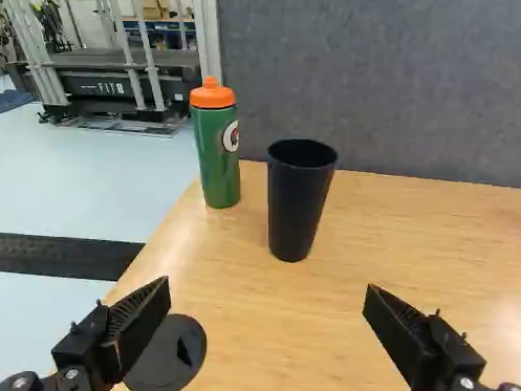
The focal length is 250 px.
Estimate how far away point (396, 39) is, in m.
0.477
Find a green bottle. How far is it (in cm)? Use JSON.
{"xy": [213, 102], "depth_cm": 37.6}
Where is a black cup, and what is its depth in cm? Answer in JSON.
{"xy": [300, 214], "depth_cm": 33.1}
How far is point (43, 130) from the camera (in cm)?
268.6
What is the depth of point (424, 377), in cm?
11.4
